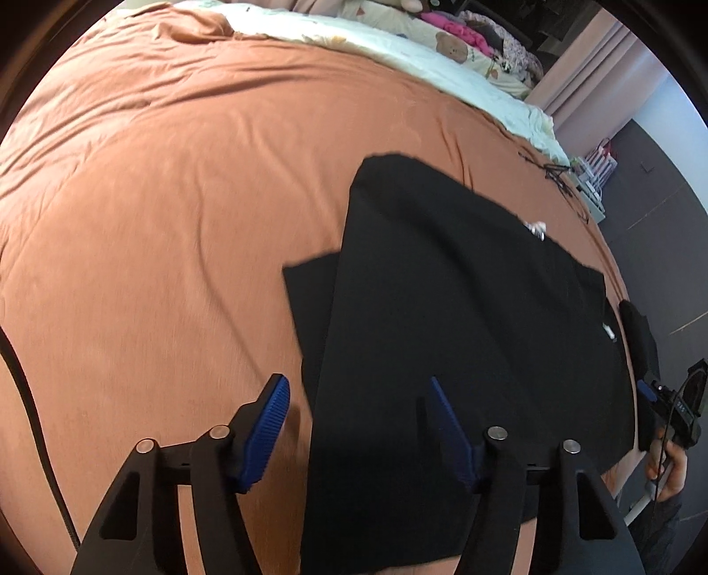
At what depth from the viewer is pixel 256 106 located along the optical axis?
0.280 meters

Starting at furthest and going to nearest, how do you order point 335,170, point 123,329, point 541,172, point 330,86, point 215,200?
point 541,172, point 330,86, point 335,170, point 215,200, point 123,329

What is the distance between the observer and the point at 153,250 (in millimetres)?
154

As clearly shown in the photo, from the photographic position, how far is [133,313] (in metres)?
0.127

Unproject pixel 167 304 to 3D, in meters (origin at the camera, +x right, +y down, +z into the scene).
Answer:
(-0.115, 0.000, 0.139)

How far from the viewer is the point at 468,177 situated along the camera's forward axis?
1.143ft

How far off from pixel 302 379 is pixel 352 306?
0.173ft

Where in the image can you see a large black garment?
(465, 319)

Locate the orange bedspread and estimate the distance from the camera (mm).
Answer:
[155,221], 166 mm

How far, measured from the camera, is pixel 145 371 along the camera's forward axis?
0.386ft

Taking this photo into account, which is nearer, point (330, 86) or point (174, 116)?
point (174, 116)

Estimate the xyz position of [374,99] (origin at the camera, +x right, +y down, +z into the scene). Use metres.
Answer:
(0.037, -0.377, 0.397)

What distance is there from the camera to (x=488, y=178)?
0.375m

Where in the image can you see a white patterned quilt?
[398, 49]

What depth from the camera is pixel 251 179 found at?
222 mm

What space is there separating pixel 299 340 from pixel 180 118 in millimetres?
317

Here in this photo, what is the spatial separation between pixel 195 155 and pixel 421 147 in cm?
30.7

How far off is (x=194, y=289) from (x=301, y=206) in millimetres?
121

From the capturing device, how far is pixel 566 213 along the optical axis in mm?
515

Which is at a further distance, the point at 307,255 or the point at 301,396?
the point at 307,255
